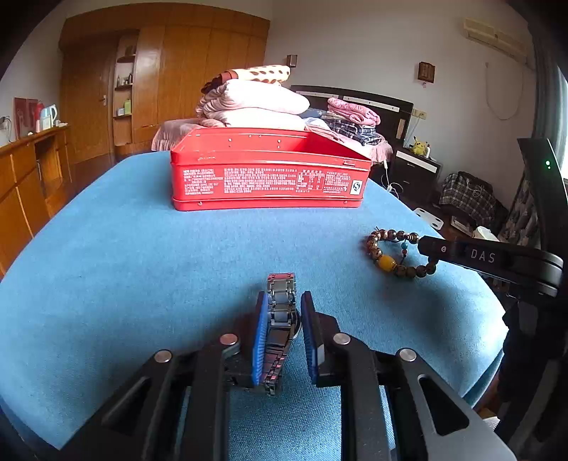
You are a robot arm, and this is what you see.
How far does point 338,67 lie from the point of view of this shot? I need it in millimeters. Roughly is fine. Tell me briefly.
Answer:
2184 mm from the camera.
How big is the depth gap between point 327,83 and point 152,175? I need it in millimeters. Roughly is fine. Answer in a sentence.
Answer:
It's 2107 mm farther away.
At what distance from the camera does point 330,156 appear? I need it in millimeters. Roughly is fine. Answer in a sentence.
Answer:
The camera is 232 mm from point 330,156.
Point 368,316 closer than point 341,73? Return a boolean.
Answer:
True
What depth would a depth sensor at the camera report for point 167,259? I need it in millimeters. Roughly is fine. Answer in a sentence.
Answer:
Its depth is about 160 mm.
